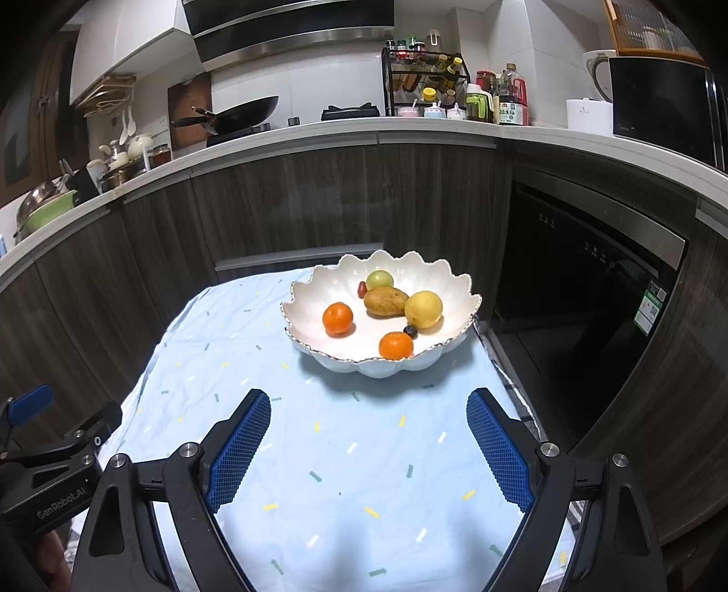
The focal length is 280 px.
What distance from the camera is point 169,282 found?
894 millimetres

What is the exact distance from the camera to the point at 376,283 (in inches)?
18.72

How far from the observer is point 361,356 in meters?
0.38

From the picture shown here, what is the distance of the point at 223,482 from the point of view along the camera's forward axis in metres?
0.07

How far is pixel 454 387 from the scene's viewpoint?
330 mm

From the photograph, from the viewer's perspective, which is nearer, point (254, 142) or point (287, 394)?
point (287, 394)

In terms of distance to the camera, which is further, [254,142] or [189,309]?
[254,142]

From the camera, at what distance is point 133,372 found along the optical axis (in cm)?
79.6

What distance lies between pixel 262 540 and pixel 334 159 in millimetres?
832

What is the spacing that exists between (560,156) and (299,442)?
74.4 cm

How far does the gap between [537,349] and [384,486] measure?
679 mm

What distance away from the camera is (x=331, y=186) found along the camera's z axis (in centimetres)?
75.1

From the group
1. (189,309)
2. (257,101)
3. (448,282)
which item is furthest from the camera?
(257,101)

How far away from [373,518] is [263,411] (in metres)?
0.19

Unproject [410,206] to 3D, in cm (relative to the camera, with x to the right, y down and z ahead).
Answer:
(12.9, -32.5, 79.6)

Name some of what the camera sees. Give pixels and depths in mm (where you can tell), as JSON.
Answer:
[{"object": "brown mango", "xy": [386, 301], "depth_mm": 438}, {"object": "yellow lemon", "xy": [423, 309], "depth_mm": 393}, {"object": "small red fruit", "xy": [362, 289]}, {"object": "dark berry", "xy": [410, 331]}, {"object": "white scalloped bowl", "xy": [314, 292], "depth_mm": 469}]

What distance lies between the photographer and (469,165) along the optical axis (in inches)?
28.24

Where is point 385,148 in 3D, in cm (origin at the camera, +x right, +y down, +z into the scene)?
(4.8, -46.4, 69.0)
